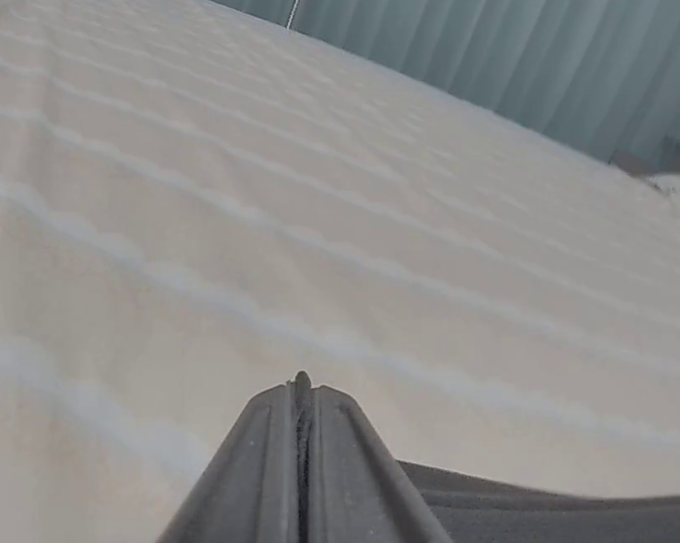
### Estimate the distance from the camera to point [324, 132]. Roughly is fine. Spell it out.
Seventeen inches

### Give me the direct distance from point [324, 132] to point [423, 386]. Roughly is fine. Spell it out.
Twelve inches

### How far back from the lens is point [71, 530]? Roughly is fine. Spell it out.
Four inches

### From where the camera is, is point [424, 340] the more distant one compared to point [98, 530]? Yes or no?
Yes

